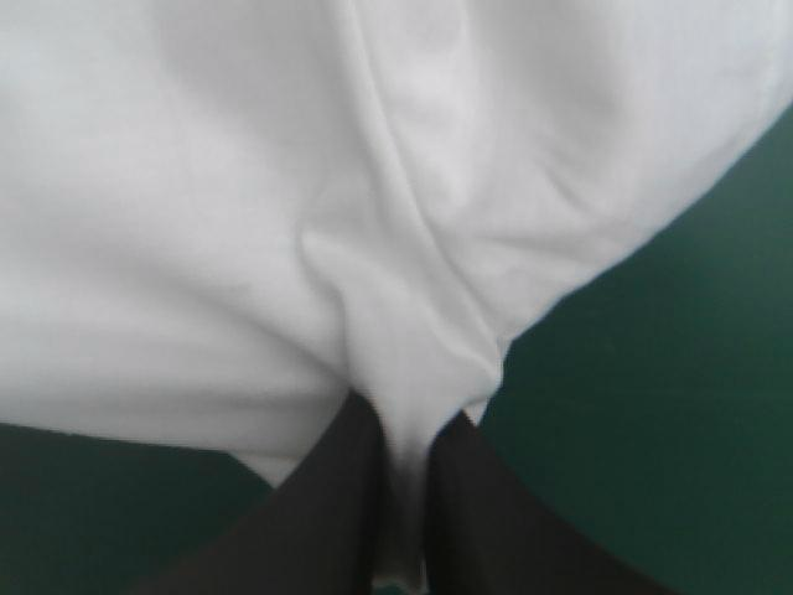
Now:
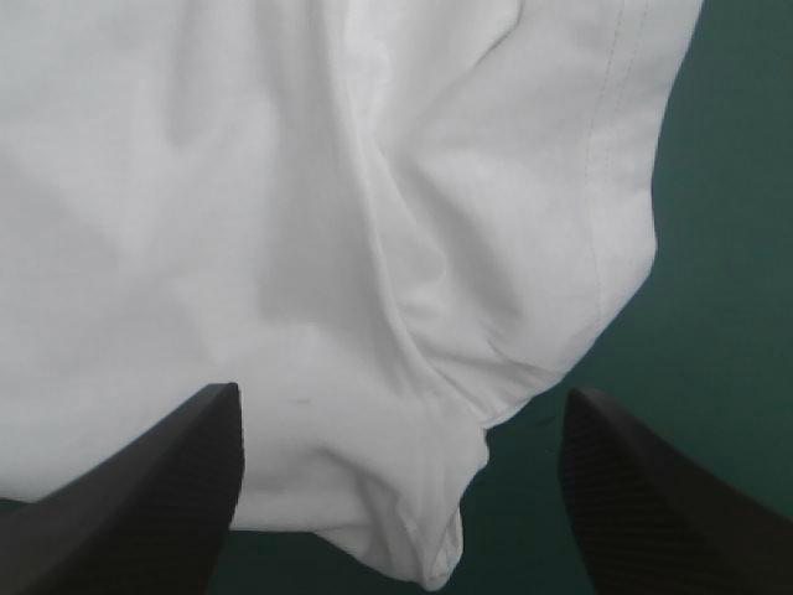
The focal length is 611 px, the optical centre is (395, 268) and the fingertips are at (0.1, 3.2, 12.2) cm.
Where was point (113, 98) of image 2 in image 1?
out of view
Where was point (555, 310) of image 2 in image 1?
[686, 104]
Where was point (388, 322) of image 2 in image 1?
[365, 135]
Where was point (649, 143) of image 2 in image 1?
out of view
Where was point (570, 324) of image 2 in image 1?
[704, 135]
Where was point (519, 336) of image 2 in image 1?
[608, 159]
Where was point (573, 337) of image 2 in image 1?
[700, 163]
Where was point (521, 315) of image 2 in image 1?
[619, 115]
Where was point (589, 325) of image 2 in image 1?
[732, 137]
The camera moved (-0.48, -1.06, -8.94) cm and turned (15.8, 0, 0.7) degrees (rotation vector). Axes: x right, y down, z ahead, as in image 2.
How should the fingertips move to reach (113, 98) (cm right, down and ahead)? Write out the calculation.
Same point in image 1: out of view, so can't triangulate
Estimated depth ~ 20.9 cm
Right of the camera = (x - centre x) * depth / focal length = (113 - 395) * 20.9 / 611 = -9.6 cm
Down from the camera = (y - centre y) * depth / focal length = (98 - 268) * 20.9 / 611 = -5.8 cm
From the fingertips = (right, down, depth) - fingertips = (-9.6, -5.8, 20.9) - (0.1, 3.2, 12.2) = (-9.7, -9.0, 8.7) cm
Would the fingertips close on that exact spot? no
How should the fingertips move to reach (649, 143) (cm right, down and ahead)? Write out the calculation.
Same point in image 1: out of view, so can't triangulate
Estimated depth ~ 19.6 cm
Right of the camera = (x - centre x) * depth / focal length = (649 - 395) * 19.6 / 611 = 8.1 cm
Down from the camera = (y - centre y) * depth / focal length = (143 - 268) * 19.6 / 611 = -4.0 cm
From the fingertips = (right, down, depth) - fingertips = (8.1, -4.0, 19.6) - (0.1, 3.2, 12.2) = (8.0, -7.2, 7.4) cm
Would the fingertips close on that exact spot? no
